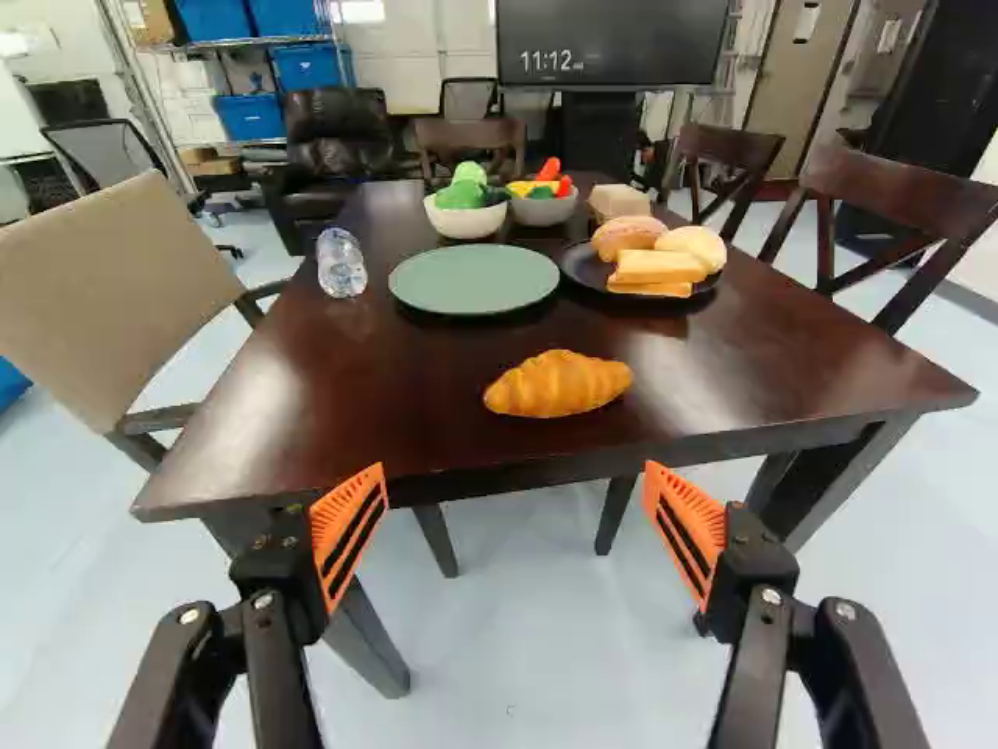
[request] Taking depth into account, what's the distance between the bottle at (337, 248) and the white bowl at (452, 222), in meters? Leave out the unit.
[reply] 0.237
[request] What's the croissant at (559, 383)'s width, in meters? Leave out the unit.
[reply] 0.061
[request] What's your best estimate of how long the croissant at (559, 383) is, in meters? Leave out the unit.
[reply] 0.130
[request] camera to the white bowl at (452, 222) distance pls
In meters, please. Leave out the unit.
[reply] 0.701
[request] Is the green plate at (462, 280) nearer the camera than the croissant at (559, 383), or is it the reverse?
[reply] croissant
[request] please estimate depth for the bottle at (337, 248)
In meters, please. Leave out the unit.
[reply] 0.547
